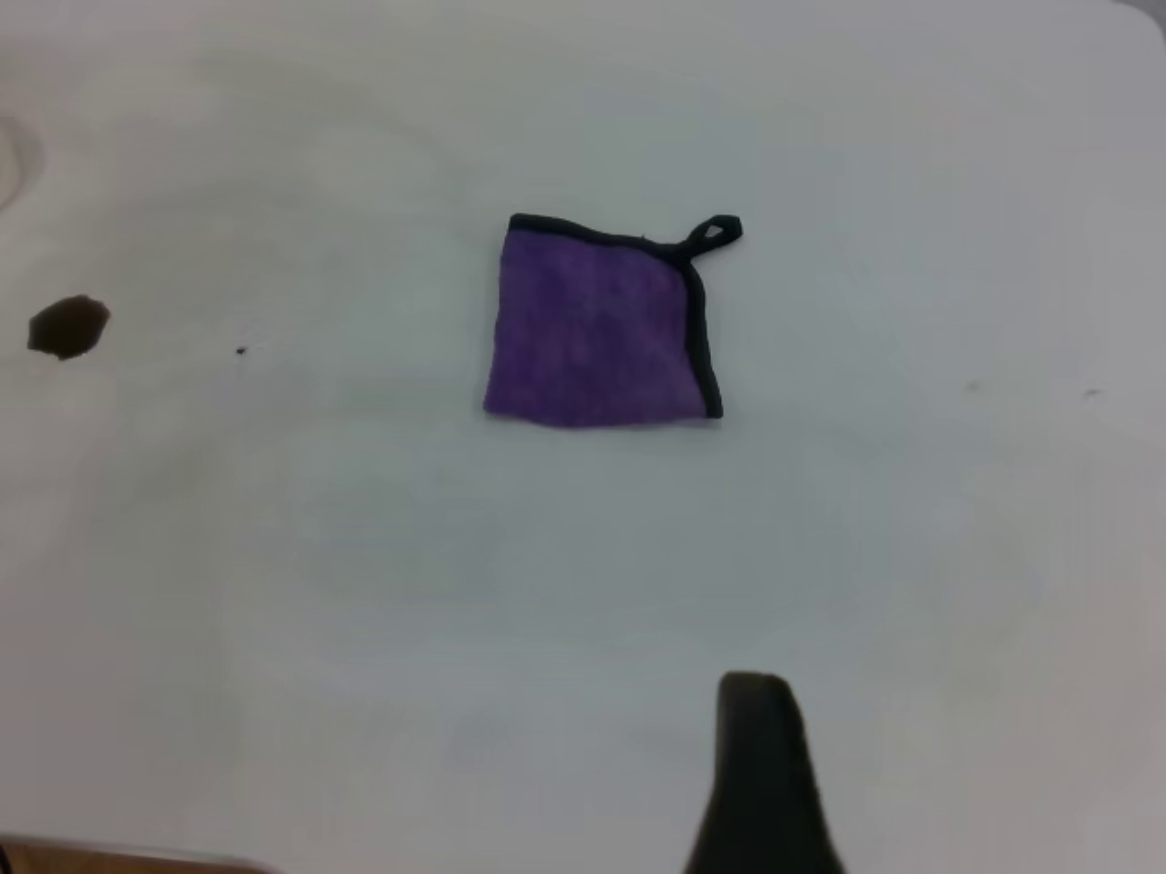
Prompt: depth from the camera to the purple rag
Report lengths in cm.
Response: 56.2

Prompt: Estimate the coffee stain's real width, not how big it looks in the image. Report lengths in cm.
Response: 3.7

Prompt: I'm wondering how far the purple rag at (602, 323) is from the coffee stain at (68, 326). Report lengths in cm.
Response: 27.4

